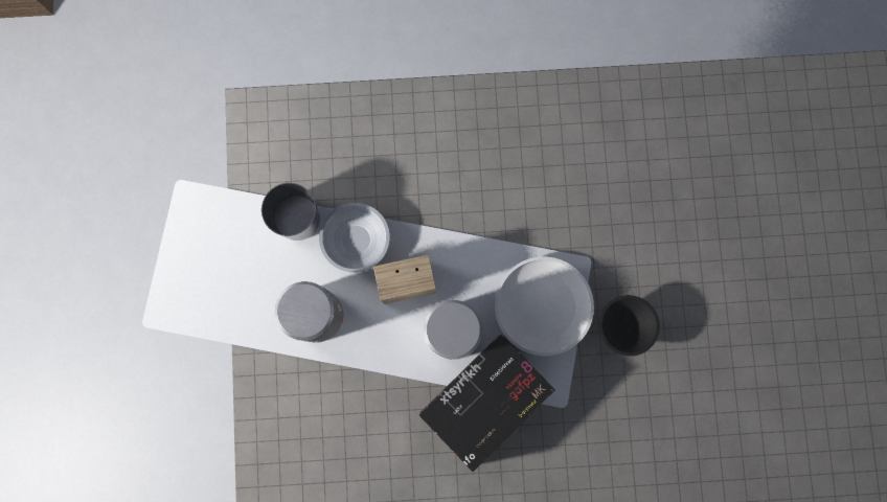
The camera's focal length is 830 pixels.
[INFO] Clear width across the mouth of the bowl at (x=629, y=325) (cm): 7.2 cm
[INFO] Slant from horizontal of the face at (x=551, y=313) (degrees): 0 deg
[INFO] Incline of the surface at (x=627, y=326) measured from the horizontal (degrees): 0 deg
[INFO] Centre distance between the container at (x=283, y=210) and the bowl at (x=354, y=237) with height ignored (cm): 8.8 cm
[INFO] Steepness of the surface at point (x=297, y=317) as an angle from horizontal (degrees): 0 deg
